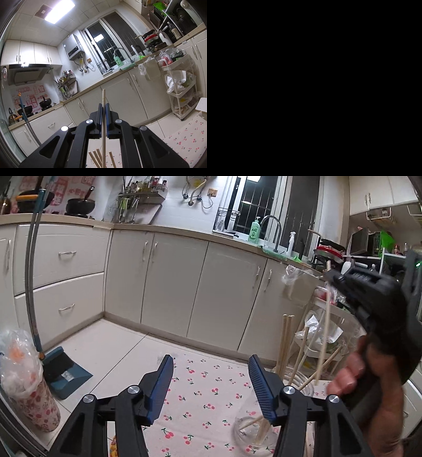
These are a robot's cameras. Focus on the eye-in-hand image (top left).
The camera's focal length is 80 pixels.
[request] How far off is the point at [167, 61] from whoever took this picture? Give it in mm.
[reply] Maybe 515 millimeters.
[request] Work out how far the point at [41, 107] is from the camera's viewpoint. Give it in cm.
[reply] About 106.3 centimeters.
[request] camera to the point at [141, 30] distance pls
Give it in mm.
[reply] The point at [141, 30] sits about 1197 millimeters away.
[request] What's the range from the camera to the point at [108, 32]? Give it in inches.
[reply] It's about 61.3 inches away.
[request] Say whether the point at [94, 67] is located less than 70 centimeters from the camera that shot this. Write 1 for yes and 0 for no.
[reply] 0
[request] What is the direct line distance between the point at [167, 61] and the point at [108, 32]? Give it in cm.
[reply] That's roughly 154.9 centimeters.
